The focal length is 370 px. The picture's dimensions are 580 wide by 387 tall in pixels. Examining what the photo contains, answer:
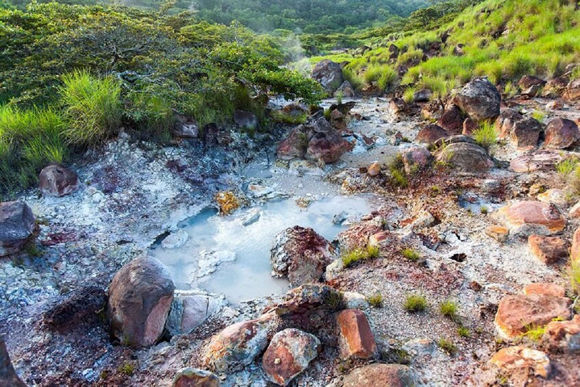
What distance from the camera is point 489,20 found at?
11719 millimetres

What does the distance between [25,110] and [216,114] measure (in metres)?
2.36

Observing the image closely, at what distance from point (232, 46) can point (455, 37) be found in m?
9.21

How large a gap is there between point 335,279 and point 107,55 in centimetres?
486

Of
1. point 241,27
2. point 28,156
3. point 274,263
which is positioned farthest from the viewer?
point 241,27

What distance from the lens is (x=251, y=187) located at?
4664 millimetres

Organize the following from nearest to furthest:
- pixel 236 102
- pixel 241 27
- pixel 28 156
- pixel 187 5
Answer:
pixel 28 156
pixel 236 102
pixel 241 27
pixel 187 5

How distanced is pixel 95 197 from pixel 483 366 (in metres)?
3.77

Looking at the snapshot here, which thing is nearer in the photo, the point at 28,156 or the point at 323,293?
the point at 323,293

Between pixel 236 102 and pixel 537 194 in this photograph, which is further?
pixel 236 102

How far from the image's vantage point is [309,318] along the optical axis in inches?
93.4

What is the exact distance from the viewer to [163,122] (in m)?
4.74

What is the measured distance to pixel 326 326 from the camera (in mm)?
2324

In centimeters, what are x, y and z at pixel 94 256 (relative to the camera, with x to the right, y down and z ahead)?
(-175, 56, 329)

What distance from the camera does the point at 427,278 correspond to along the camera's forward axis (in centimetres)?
283

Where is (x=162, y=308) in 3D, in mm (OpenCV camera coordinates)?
(-885, 799, 2553)

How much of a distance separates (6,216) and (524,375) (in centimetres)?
378

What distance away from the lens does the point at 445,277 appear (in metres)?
2.82

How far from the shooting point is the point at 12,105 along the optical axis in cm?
457

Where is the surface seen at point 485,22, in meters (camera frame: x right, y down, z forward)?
(6.31, -5.52, 11.84)

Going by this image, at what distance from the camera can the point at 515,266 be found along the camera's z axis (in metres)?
2.86

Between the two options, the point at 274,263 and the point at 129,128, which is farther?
the point at 129,128

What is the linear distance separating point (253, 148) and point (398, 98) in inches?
143
